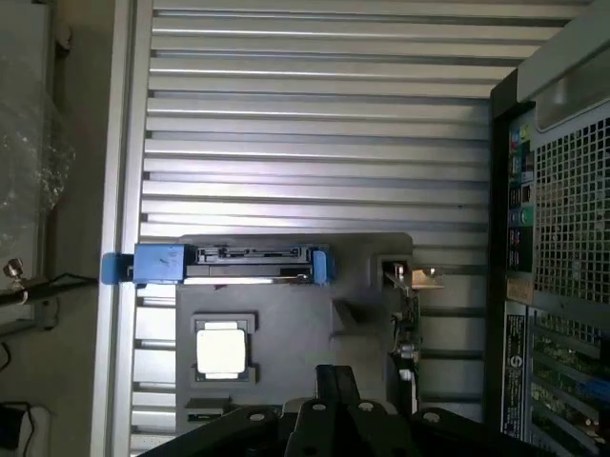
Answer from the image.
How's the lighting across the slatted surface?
Uneven, with a bright glare patch
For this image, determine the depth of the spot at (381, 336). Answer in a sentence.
It's about 34.0 cm away.
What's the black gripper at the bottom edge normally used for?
It's used for grasping and moving parts.
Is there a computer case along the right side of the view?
Yes, part of a computer case is visible on the right.
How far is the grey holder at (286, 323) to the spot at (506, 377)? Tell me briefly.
Close to 20.0 cm.
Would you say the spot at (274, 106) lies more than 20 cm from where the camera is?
Yes.
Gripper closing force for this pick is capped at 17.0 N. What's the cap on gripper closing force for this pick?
The closing force is capped at 17.0 N.
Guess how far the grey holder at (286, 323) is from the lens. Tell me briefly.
Estimated at 34.1 cm.
